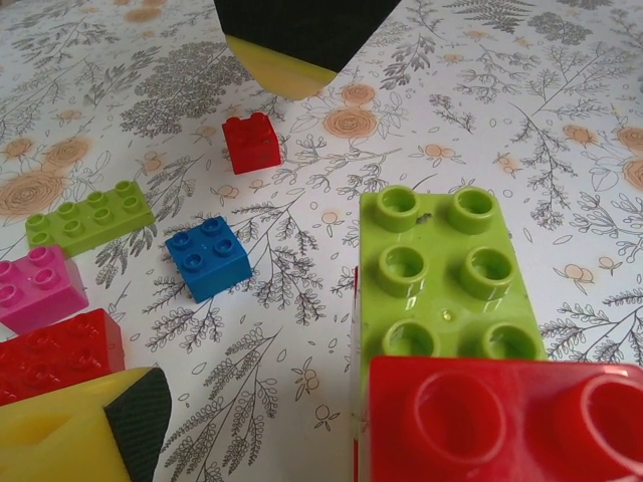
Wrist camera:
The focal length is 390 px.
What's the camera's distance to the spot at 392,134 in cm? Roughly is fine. 28
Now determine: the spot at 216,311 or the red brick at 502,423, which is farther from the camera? spot at 216,311
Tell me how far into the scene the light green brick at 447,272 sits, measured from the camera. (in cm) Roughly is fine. 8
